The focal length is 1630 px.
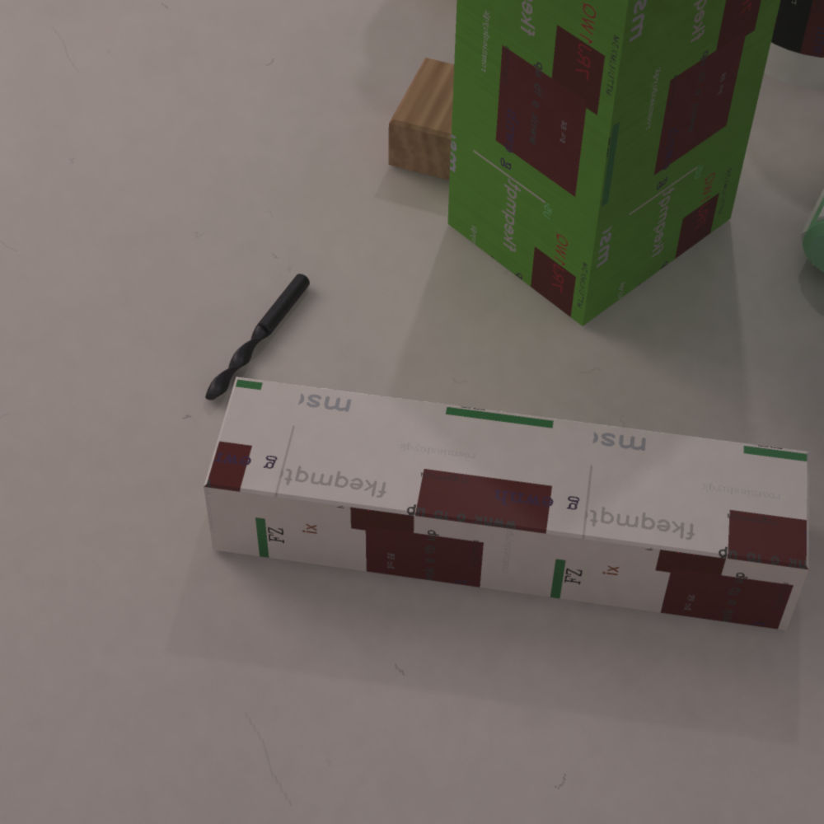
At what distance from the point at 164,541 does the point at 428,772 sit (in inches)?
4.35

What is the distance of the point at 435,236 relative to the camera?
578 mm

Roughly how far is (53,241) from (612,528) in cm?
23.6

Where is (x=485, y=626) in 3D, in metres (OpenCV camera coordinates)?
(0.022, 0.063, 0.478)

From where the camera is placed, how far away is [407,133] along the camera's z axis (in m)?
0.584

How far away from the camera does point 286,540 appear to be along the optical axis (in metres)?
0.482

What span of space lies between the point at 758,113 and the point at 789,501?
0.693 ft

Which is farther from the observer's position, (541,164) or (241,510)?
(541,164)

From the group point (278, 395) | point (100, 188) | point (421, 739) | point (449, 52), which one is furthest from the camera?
point (449, 52)

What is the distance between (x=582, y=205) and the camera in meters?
0.514

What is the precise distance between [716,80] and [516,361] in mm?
111

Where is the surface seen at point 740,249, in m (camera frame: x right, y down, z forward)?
(0.116, -0.058, 0.576)

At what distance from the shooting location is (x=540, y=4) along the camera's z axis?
47.6cm

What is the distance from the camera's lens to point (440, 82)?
59.6 centimetres

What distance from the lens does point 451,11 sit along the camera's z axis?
0.659m

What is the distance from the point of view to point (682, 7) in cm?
47.0

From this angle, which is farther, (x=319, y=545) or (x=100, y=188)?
(x=100, y=188)
